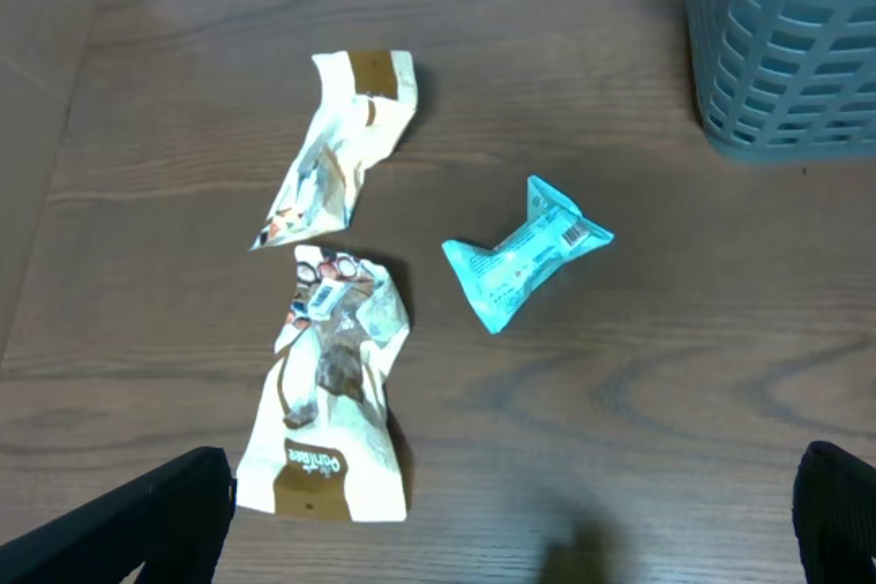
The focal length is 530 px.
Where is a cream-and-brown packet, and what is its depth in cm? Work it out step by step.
Position in the image: (320, 471)
Edges: (319, 516), (337, 254)
Size in the image = sqrt((337 - 319)^2 + (516 - 254)^2) = 263 px
Actual size: about 21.3 cm
Depth = focal length * actual size / size in the image = 530 * 21.3 / 263 = 42.9 cm
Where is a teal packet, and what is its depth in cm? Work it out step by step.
Position in the image: (503, 273)
Edges: (464, 292), (573, 205)
Size in the image = sqrt((573 - 464)^2 + (292 - 205)^2) = 139 px
Actual size: about 11.5 cm
Depth = focal length * actual size / size in the image = 530 * 11.5 / 139 = 43.8 cm
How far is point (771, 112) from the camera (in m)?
0.368
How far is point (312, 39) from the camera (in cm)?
57.6
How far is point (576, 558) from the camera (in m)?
0.383
